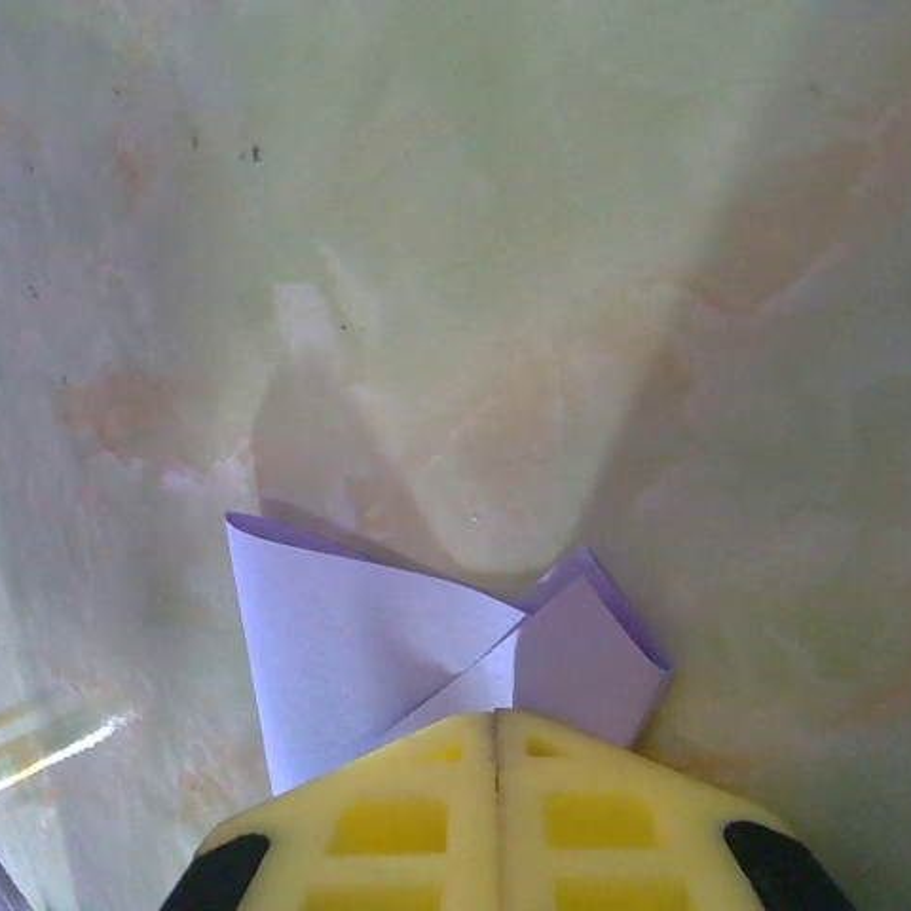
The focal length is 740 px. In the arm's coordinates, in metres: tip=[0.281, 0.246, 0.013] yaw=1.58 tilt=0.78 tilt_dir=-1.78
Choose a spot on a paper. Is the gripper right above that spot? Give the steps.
Paper: pixel (369, 650)
Where the gripper would land: (510, 736)
Error right in the picture ≈ -0.026 m
Error up in the picture ≈ 0.003 m
Picture right, in the arm's axes = (cos(yaw), sin(yaw)) = (cos(1.58), sin(1.58)) = (-0.009, 1.000)
Picture up, in the arm's axes = (-sin(yaw), cos(yaw)) = (-1.000, -0.009)
Move = error right · picture right + error up · picture up = -0.026 · (-0.009, 1.000) + 0.003 · (-1.000, -0.009) = (-0.003, -0.026) m
New position = tip + move = (0.281, 0.246) + (-0.003, -0.026) = (0.278, 0.220) m
Distance to move = √((-0.003)² + (-0.026)²) = 0.026 m
Lined up (within 0.02 m)? 0.026 ≥ 0.02, so no
